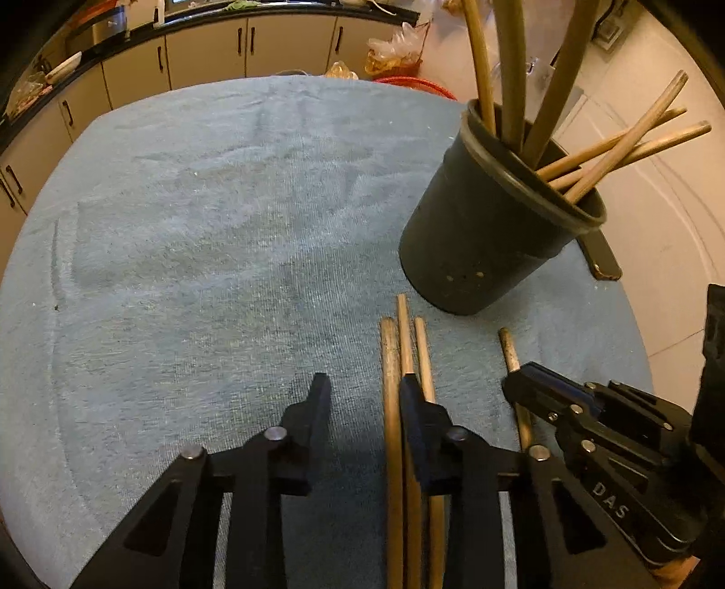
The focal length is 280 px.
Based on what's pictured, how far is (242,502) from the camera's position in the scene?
5.1 centimetres

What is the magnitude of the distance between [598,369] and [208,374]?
28.8 centimetres

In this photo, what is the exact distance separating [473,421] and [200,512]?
13.5 cm

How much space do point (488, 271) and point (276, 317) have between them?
106 millimetres

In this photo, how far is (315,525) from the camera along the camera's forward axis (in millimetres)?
98

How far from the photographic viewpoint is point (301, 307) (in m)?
0.141

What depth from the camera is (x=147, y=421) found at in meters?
0.097

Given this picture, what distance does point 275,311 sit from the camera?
0.137 meters

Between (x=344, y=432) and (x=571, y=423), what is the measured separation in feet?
0.365

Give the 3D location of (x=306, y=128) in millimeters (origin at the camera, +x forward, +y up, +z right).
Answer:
(210, 166, -51)

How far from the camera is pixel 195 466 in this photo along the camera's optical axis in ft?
0.197

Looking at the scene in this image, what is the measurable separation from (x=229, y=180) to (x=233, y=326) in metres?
0.113

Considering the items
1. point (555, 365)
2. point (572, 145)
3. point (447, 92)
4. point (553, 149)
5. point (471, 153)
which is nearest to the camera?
point (471, 153)

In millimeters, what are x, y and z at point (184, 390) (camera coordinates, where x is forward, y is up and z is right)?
(109, -38, -85)

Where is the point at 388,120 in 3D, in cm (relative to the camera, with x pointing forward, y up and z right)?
(24.7, 20.4, 2.8)

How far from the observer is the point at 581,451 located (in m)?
0.076

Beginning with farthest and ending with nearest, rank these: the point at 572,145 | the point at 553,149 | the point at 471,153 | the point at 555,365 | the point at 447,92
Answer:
the point at 447,92, the point at 572,145, the point at 555,365, the point at 553,149, the point at 471,153

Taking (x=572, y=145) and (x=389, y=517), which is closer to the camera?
(x=389, y=517)

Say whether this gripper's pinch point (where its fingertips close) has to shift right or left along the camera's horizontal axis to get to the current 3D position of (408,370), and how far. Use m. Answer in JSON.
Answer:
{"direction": "right", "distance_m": 0.023}

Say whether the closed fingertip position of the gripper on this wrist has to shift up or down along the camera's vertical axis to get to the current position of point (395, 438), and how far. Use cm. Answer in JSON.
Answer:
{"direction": "down", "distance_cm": 2.5}

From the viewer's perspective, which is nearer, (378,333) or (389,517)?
(389,517)

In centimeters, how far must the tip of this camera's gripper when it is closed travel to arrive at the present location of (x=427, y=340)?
4.5

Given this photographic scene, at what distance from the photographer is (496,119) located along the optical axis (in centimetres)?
10.3

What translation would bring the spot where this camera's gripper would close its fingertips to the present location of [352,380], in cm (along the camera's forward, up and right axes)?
(0.1, 0.1, -0.5)

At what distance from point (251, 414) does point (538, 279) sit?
0.224 m

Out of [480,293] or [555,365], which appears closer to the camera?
[480,293]

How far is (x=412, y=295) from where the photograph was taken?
159 millimetres
